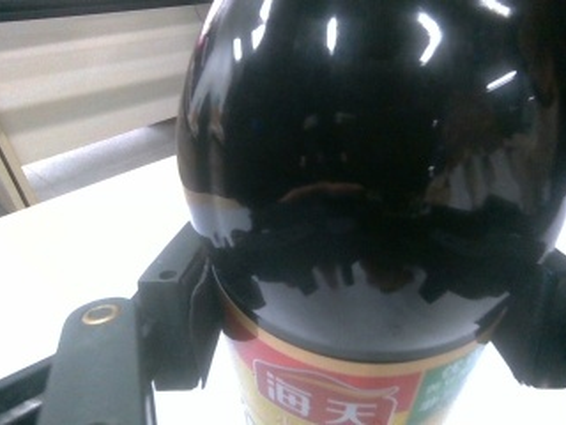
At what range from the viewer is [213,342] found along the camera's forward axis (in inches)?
3.38

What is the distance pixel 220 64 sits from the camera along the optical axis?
2.09 inches

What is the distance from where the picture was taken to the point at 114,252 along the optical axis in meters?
0.272

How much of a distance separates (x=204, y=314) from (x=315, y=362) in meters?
0.027

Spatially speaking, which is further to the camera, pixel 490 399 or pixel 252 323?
pixel 490 399

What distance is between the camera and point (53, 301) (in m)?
0.237

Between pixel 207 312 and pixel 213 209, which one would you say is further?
pixel 207 312

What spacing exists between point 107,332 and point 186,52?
1.598 metres

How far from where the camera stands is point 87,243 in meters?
0.281

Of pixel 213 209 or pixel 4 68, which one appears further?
pixel 4 68

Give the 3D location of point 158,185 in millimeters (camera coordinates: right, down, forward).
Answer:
(-119, -26, 380)

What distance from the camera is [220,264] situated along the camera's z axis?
0.068m

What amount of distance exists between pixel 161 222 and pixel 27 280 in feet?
0.297

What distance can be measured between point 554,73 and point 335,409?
0.221ft

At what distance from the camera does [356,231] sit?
0.050 metres

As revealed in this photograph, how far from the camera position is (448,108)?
0.044m

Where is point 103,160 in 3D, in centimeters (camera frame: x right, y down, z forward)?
(-77.4, -22.6, 172.0)

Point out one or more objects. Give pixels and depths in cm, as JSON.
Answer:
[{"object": "bottle", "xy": [370, 160], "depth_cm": 4.6}]
